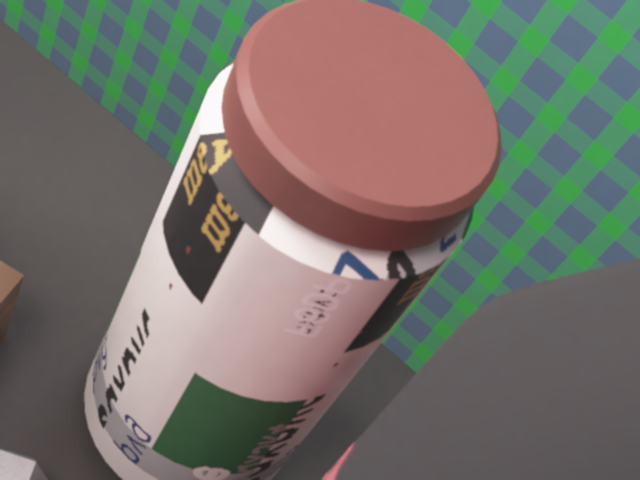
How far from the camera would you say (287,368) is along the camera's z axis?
26.8 centimetres

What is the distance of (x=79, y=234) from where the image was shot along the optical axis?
38.0 cm

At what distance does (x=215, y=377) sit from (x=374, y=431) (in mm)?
105

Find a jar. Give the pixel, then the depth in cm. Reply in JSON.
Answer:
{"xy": [289, 240], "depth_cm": 23.6}

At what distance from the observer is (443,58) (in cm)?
25.6

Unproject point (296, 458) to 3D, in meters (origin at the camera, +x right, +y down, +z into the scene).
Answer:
(-0.007, 0.068, 0.362)

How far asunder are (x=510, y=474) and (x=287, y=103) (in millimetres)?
111

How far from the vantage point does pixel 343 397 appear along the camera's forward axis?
381 millimetres

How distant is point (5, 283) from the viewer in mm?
319

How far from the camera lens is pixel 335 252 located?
0.776 feet

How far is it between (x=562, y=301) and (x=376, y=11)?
0.398 feet

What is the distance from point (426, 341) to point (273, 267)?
0.653 m

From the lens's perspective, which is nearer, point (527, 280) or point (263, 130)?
point (263, 130)

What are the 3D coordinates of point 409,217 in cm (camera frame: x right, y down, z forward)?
(1.8, -0.4, 22.8)

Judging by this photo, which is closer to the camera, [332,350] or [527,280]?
[332,350]

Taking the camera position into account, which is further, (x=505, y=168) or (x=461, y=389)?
(x=505, y=168)

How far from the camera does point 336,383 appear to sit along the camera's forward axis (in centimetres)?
28.6

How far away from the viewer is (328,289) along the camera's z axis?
242mm
